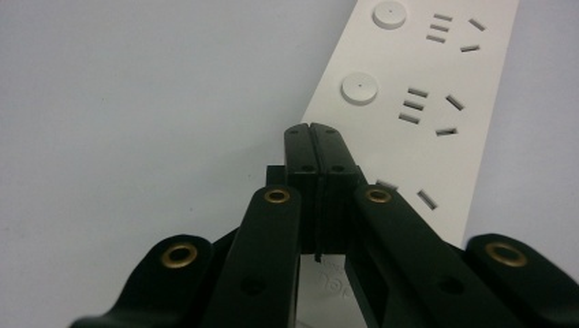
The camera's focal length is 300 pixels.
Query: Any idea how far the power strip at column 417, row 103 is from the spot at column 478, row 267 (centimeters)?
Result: Roughly 7 centimeters in a straight line.
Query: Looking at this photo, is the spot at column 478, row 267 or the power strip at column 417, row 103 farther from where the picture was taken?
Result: The power strip at column 417, row 103.
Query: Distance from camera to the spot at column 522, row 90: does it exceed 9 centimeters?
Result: yes
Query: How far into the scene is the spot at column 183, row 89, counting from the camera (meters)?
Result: It's roughly 0.17 meters from the lens.
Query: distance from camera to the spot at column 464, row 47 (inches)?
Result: About 5 inches.
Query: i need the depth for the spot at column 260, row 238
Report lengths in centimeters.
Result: 6 centimeters, roughly.
